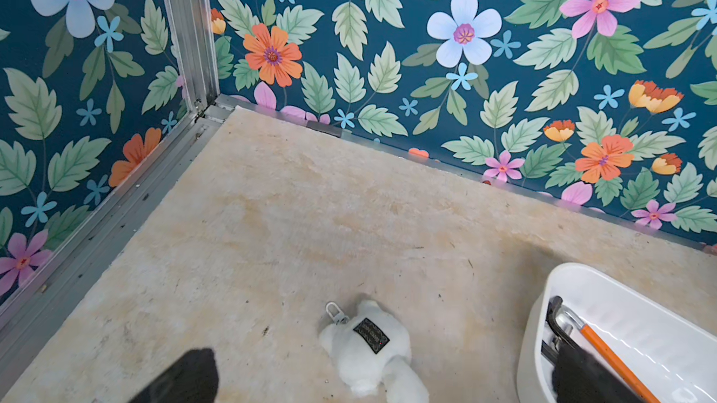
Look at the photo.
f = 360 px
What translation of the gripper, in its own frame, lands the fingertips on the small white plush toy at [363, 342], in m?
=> left: 0.026 m, then down: 0.184 m, then forward: 0.150 m
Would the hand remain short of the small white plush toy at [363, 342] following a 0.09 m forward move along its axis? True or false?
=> true
